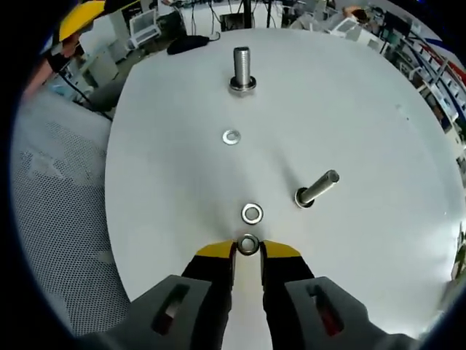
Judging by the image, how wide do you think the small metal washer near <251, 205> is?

1.9 cm

